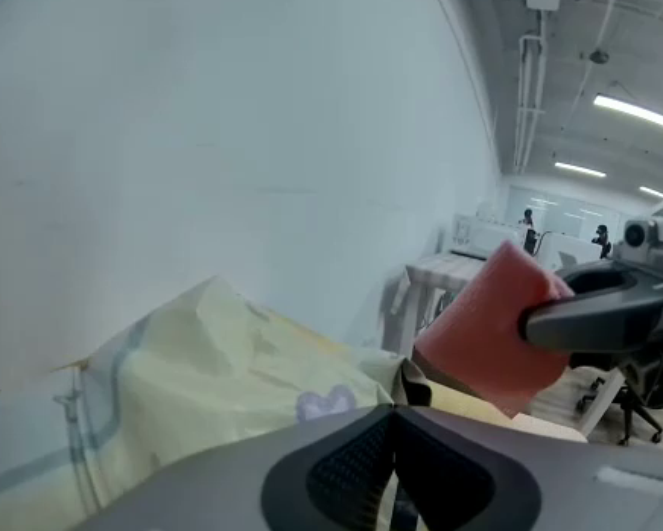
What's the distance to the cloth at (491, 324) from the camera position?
about 10.7 centimeters
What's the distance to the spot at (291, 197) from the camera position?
about 51.5 centimeters
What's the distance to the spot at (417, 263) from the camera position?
about 86.1 centimeters
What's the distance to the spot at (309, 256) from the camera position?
about 59.2 centimeters
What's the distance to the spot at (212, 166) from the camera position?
about 38.0 centimeters
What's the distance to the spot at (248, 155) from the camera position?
about 42.3 centimeters
